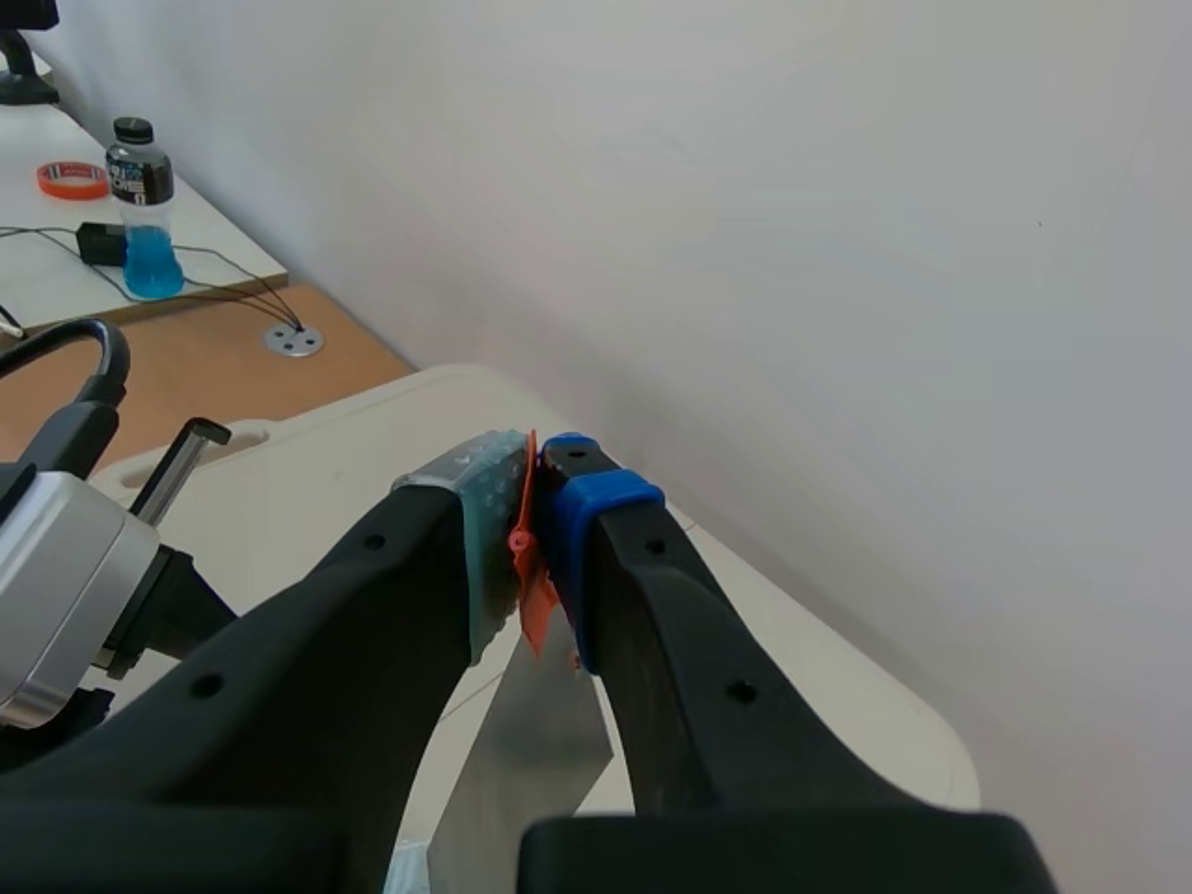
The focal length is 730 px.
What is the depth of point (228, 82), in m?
1.032
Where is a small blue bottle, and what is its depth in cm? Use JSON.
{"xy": [138, 166], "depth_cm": 85.0}
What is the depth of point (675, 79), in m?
0.613
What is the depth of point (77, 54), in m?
1.301
